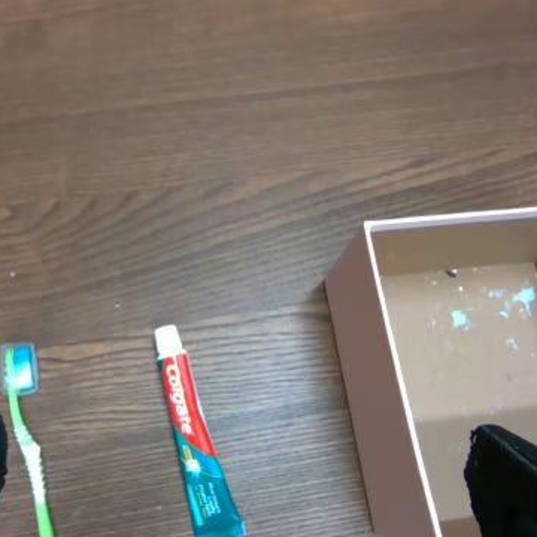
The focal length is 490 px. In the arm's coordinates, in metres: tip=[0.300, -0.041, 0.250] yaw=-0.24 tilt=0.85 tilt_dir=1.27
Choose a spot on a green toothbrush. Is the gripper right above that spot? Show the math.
Green toothbrush: at (18, 372)
Spot straight below the gripper: (205, 460)
Gap right in the picture ≈ -0.132 m
Gap up in the picture ≈ 0.055 m
Picture right, in the arm's axes = (cos(yaw), sin(yaw)) = (cos(-0.24), sin(-0.24)) = (0.971, -0.238)
Picture up, in the arm's axes = (-sin(yaw), cos(yaw)) = (0.238, 0.971)
Move = gap right · picture right + gap up · picture up = -0.132 · (0.971, -0.238) + 0.055 · (0.238, 0.971) = (-0.115, 0.085) m
New position = tip + move = (0.300, -0.041) + (-0.115, 0.085) = (0.185, 0.044) m
Length of the move = √((-0.115)² + 0.085²) = 0.143 m
Lined up (within 0.02 m)? 0.143 ≥ 0.02, so no
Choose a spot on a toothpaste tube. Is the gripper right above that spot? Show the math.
Toothpaste tube: at (221, 513)
Spot straight below the gripper: (205, 460)
Gap right in the picture ≈ 0.012 m
Gap up in the picture ≈ -0.031 m
Picture right, in the arm's axes = (cos(yaw), sin(yaw)) = (cos(-0.24), sin(-0.24)) = (0.971, -0.238)
Picture up, in the arm's axes = (-sin(yaw), cos(yaw)) = (0.238, 0.971)
Move = gap right · picture right + gap up · picture up = 0.012 · (0.971, -0.238) + (-0.031) · (0.238, 0.971) = (0.004, -0.033) m
New position = tip + move = (0.300, -0.041) + (0.004, -0.033) = (0.304, -0.074) m
Length of the move = √(0.004² + (-0.033)²) = 0.033 m
Lined up (within 0.02 m)? 0.033 ≥ 0.02, so no
